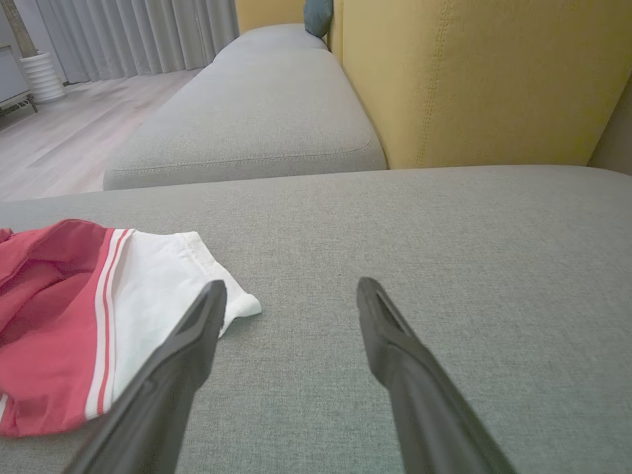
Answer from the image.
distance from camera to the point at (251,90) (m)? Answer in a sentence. The point at (251,90) appears at a camera distance of 0.859 m.
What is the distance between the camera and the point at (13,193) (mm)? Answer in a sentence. The point at (13,193) has a depth from the camera of 1312 mm.
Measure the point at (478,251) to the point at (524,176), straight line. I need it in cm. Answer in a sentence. The vector from the point at (478,251) to the point at (524,176) has a length of 19.1 cm.
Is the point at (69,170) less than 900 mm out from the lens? No.
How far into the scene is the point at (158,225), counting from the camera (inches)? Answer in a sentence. The point at (158,225) appears at a camera distance of 13.2 in.
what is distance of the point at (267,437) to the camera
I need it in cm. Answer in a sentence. In this image, the depth of the point at (267,437) is roughly 17.0 cm.
